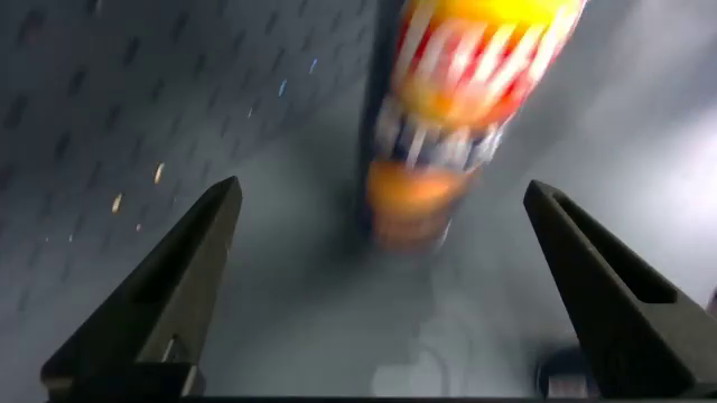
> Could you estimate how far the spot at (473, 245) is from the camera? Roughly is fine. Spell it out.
twenty-four centimetres
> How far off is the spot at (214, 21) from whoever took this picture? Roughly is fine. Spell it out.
twenty centimetres
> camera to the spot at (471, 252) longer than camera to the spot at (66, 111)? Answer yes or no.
yes
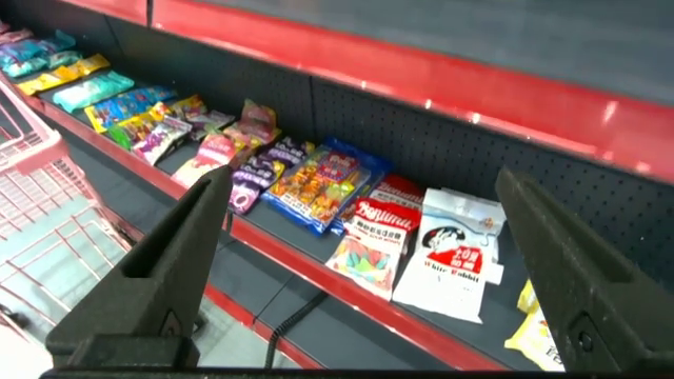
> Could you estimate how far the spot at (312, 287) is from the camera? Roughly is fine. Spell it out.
one hundred three centimetres
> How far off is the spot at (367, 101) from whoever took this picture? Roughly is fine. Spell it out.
seventy-two centimetres
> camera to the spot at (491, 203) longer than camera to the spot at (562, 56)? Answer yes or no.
yes
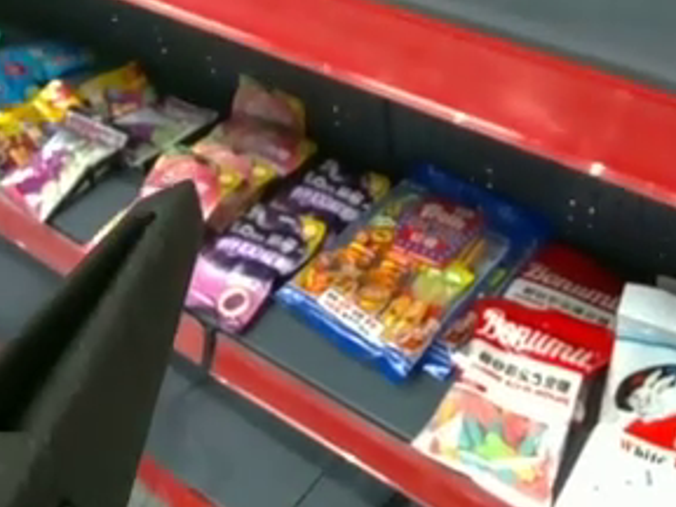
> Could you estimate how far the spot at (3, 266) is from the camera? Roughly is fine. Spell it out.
one hundred forty-four centimetres
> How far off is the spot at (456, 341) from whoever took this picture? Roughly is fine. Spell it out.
seventy-two centimetres
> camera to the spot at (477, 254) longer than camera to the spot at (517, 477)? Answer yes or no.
yes
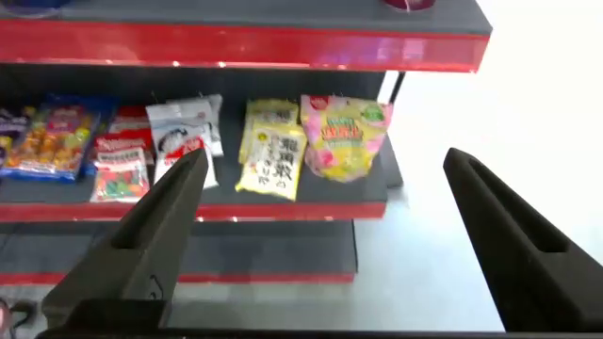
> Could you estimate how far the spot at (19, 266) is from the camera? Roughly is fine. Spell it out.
ninety-seven centimetres
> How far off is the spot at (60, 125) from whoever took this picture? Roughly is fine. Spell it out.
seventy-two centimetres
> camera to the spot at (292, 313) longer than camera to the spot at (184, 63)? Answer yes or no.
yes
